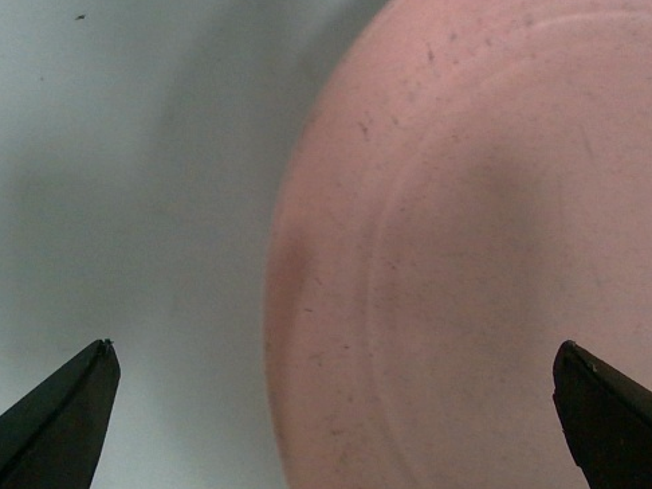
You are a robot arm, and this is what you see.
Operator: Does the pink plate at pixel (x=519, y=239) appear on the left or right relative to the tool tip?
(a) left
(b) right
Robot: b
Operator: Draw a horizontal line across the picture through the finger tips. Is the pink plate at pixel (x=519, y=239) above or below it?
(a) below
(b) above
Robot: b
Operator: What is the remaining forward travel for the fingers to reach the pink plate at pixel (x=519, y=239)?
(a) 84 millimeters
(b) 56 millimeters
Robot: b
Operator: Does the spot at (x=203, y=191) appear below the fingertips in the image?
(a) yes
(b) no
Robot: b
